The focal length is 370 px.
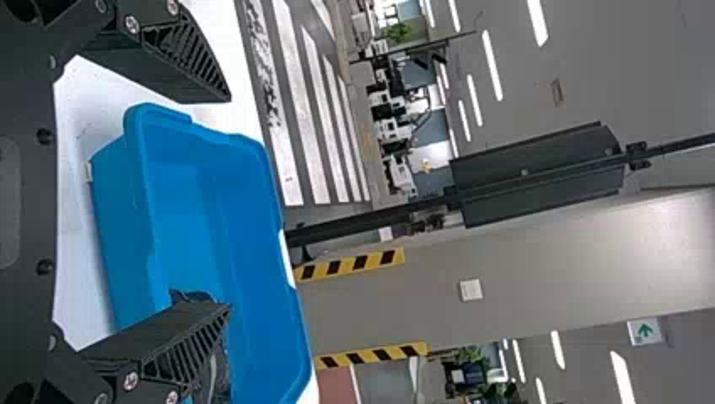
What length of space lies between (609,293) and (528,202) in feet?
3.519

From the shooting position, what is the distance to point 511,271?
2314 mm

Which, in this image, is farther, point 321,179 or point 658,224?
point 321,179

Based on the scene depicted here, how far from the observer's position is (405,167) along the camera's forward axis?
9372 mm

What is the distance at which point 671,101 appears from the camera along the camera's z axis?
95.31 inches

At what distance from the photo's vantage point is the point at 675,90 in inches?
93.25

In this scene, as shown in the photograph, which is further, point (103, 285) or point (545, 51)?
point (545, 51)

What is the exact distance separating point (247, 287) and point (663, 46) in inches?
122.24

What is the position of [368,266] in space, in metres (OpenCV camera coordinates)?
(0.035, 0.450, 2.477)

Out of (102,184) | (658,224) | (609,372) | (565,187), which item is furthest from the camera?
(609,372)

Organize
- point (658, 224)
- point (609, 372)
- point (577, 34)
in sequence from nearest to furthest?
point (658, 224) → point (577, 34) → point (609, 372)

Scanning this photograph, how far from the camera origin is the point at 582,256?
7.348 ft

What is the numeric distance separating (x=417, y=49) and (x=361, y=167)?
2.487 metres

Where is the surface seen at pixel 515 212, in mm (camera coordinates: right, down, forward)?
(713, 59, 1713)

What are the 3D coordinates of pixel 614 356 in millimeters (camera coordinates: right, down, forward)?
(2640, 1640, 3809)

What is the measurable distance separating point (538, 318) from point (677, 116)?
162.7cm

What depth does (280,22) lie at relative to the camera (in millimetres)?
3452

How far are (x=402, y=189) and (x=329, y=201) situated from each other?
5576 millimetres

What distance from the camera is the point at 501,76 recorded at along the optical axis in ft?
20.576

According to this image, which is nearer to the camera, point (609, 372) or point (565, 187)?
point (565, 187)

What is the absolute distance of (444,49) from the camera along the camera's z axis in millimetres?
7101

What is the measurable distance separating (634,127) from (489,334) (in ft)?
6.681

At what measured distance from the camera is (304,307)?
2.559 m
